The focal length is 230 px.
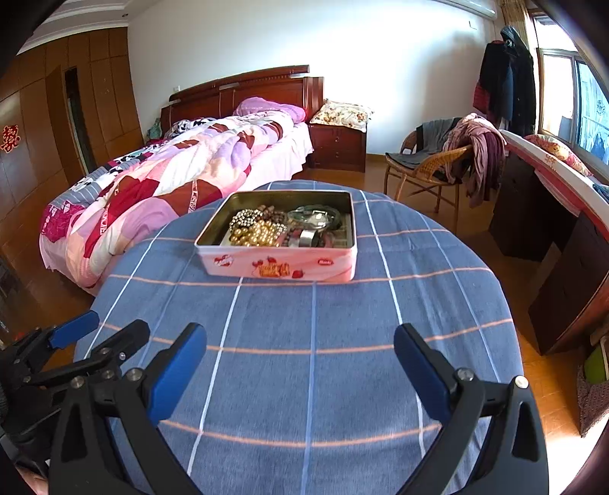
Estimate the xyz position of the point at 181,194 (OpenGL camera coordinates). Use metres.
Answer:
(-0.362, 0.205, -0.646)

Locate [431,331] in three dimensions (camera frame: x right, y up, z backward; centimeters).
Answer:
(13.8, -7.4, -20.2)

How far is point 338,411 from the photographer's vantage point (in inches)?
6.28

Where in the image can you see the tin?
(279, 243)

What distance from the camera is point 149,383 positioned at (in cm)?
6.1

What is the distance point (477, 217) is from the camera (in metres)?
1.388

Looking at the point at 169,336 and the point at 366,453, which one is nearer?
the point at 366,453

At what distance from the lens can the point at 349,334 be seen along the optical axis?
0.712 feet

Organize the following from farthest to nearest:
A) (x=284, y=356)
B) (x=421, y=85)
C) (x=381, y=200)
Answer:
(x=421, y=85) > (x=381, y=200) > (x=284, y=356)

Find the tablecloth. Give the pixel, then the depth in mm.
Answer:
(312, 324), 231 mm

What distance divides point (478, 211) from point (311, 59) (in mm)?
2117

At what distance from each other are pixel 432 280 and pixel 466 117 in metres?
1.083

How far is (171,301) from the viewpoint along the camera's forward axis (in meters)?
0.263

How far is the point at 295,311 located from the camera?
0.804 ft

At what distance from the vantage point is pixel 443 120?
1050mm

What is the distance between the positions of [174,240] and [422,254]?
38.1cm

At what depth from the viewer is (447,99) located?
1.584 meters

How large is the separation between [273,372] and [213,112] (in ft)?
8.863

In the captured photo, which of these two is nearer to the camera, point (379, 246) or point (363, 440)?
point (363, 440)
